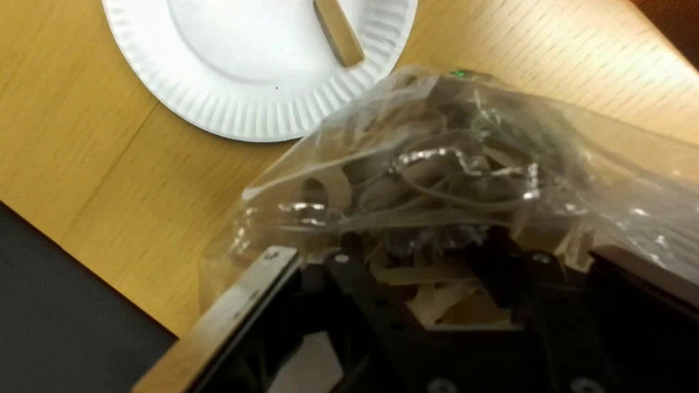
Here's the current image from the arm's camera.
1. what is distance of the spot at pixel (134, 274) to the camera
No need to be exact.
15 inches from the camera.
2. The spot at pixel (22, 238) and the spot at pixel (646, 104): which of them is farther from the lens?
The spot at pixel (22, 238), I'd say.
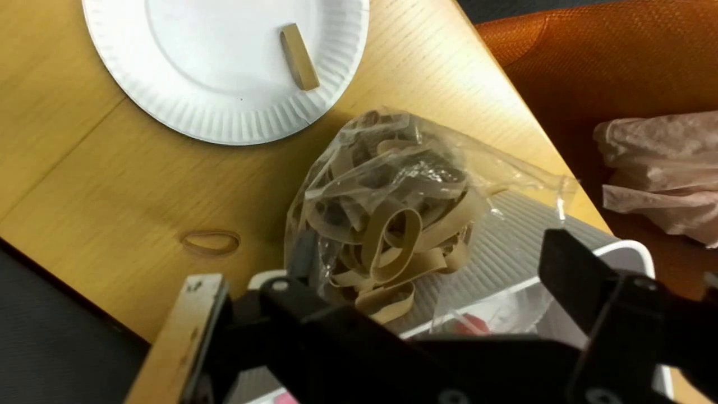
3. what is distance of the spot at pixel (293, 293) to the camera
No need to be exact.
4 inches from the camera.
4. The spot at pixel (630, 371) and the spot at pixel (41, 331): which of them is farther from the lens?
The spot at pixel (41, 331), I'd say.
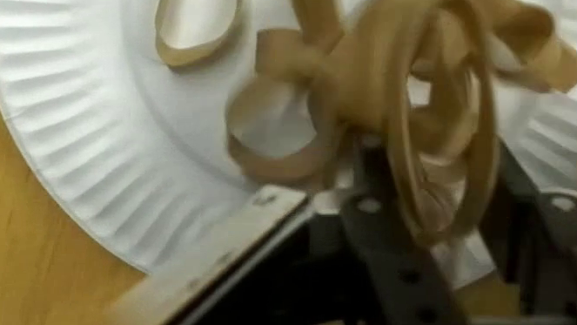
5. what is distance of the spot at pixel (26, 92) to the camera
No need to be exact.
9 inches from the camera.
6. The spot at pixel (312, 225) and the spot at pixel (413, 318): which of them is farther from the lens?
The spot at pixel (312, 225), I'd say.
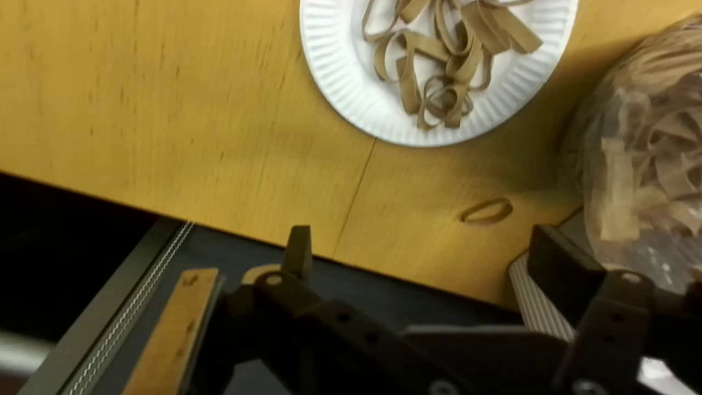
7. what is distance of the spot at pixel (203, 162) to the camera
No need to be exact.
17 inches from the camera.
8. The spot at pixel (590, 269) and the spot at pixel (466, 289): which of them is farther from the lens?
The spot at pixel (466, 289), I'd say.
